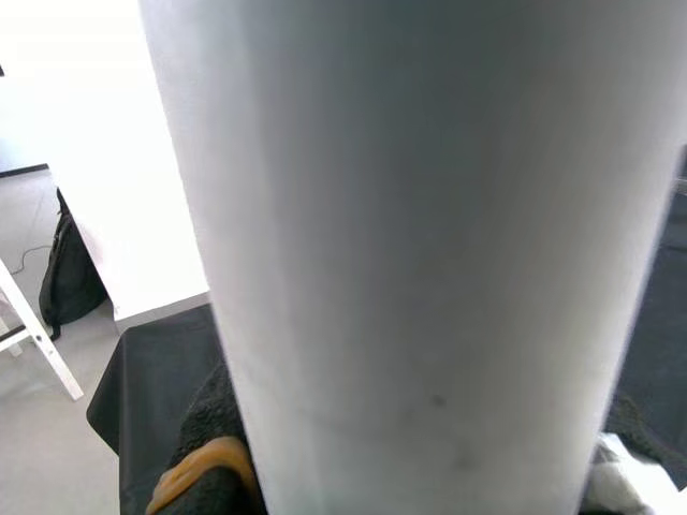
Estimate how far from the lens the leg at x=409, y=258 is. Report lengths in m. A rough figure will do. 0.05
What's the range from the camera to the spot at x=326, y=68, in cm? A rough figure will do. 5
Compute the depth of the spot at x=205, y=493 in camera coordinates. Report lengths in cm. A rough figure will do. 6
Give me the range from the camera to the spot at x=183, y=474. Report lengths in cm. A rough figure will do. 6
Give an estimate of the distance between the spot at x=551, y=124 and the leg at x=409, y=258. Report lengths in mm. 22
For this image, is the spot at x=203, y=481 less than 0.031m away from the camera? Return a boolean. false
